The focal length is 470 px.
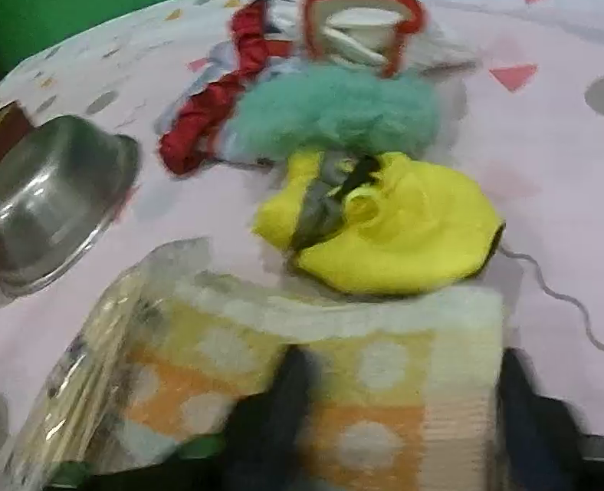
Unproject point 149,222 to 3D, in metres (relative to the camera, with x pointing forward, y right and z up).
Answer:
(0.230, -0.077, 0.011)

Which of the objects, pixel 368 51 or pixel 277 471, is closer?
pixel 277 471

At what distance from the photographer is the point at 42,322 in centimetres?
21.5

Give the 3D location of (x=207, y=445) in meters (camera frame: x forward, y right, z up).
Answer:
(0.082, -0.019, -0.037)

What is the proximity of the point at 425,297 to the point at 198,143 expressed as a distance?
15.1 centimetres

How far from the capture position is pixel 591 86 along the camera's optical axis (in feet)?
0.596

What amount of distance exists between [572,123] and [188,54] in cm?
29.8

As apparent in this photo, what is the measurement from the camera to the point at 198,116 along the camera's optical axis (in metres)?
0.228

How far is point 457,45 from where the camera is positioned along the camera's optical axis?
0.686ft

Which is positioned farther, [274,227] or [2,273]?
[2,273]

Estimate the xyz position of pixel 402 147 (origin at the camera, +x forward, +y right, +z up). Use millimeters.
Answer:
(164, 36, 35)

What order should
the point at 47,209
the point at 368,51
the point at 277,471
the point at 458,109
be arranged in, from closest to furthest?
the point at 277,471
the point at 368,51
the point at 458,109
the point at 47,209

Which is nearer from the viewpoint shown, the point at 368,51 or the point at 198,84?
the point at 368,51

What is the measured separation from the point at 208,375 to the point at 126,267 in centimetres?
10.7

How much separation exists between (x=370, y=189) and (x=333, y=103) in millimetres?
42

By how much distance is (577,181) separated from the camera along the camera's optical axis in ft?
0.503

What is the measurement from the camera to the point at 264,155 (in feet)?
0.595

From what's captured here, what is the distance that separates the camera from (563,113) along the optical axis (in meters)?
0.177

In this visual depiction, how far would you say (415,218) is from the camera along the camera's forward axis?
136 millimetres

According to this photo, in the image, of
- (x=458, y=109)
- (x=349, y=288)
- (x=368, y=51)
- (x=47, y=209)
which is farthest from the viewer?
(x=47, y=209)

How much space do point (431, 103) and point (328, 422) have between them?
0.126 m

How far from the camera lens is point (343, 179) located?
157 millimetres

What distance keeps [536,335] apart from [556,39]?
0.179 m
